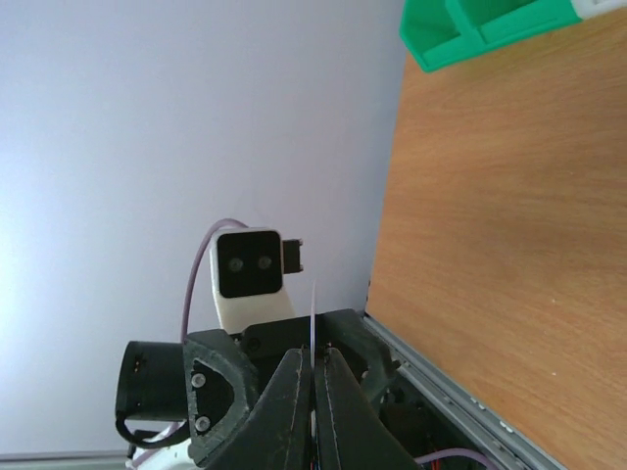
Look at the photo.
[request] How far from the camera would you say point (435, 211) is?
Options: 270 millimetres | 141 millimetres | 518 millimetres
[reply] 518 millimetres
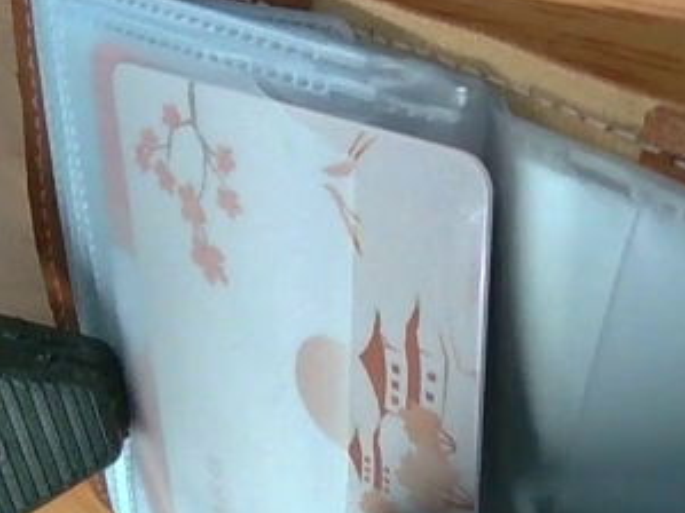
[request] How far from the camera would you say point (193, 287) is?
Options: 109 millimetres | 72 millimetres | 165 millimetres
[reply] 109 millimetres
